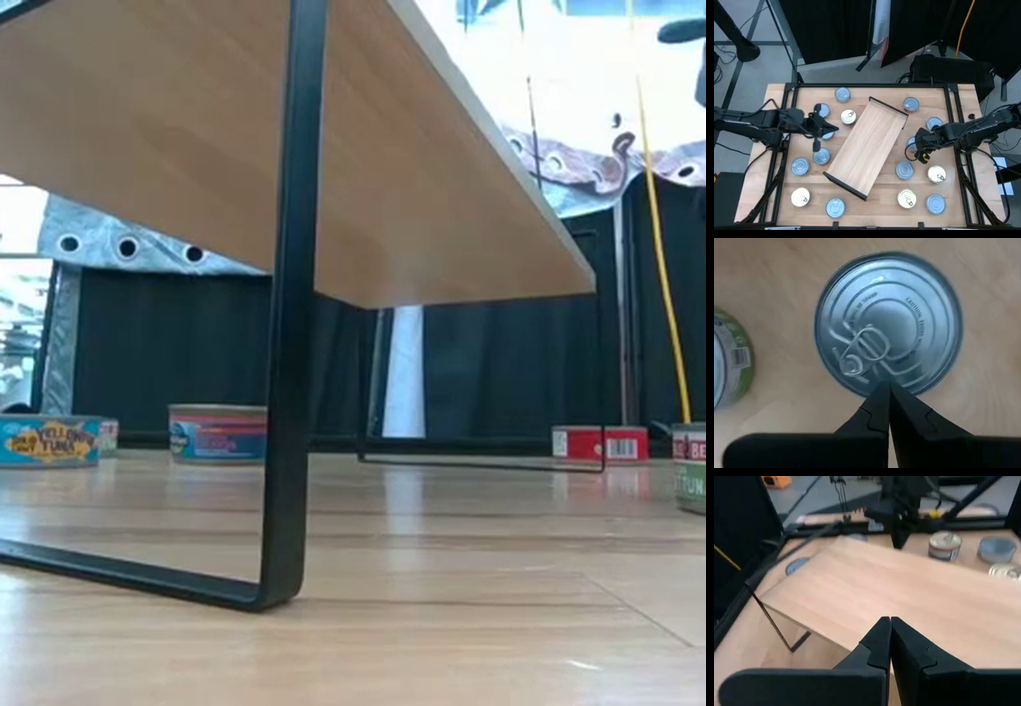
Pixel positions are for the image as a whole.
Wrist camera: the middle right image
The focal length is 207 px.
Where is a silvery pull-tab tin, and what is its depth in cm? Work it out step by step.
Location: (888, 323)
Opposite edges: (814, 327), (962, 320)
Span in pixels = √((962 − 814)² + (327 − 320)²) = 148 px
True span ≈ 10.4 cm
Depth = focal length × true span / span in pixels = 207 × 10.4 / 148 = 14.5 cm
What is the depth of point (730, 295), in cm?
14.9
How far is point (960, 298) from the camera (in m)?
0.145
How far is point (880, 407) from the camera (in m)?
0.074
